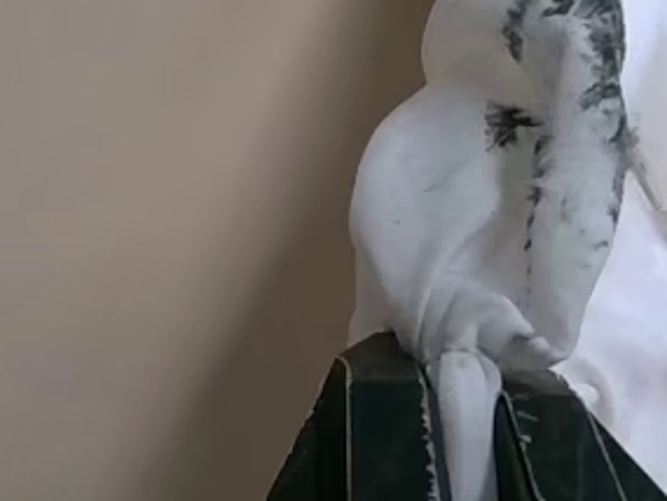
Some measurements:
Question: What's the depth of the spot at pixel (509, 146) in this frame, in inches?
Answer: Around 3.3 in

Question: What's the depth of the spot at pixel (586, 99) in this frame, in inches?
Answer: Around 3.1 in

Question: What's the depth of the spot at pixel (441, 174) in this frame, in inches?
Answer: Around 3.4 in

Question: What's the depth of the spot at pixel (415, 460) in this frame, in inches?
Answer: Around 2.7 in

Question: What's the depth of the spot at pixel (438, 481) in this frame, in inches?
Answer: Around 2.6 in

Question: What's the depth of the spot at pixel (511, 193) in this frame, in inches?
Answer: Around 3.3 in

